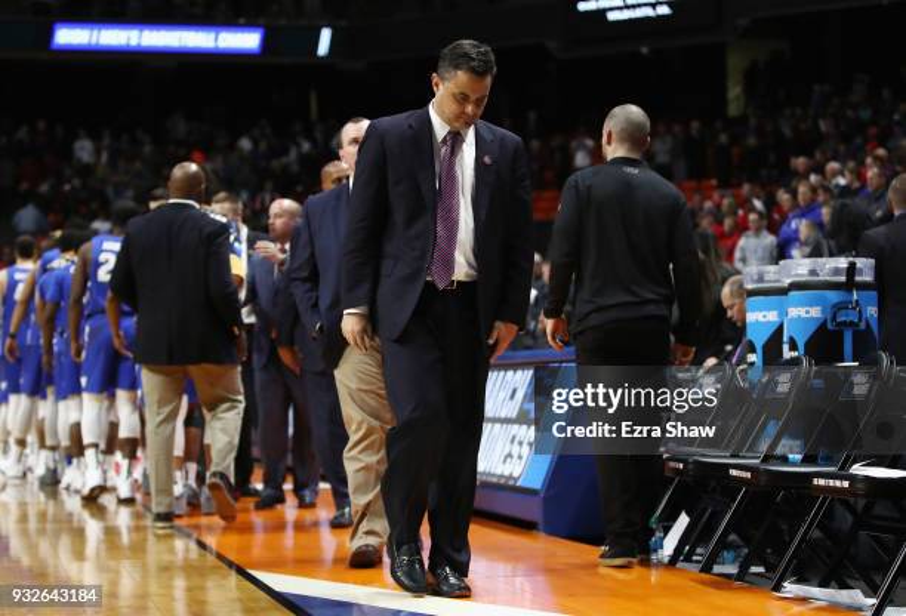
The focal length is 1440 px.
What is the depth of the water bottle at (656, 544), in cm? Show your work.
Edge pixels: (659, 525), (655, 562)
Real size ≈ 17.8 cm
Apparent size = sqrt((659 - 655)^2 + (562 - 525)^2) = 37 px
Depth = focal length * real size / apparent size = 1440 * 17.8 / 37 = 692.8 cm
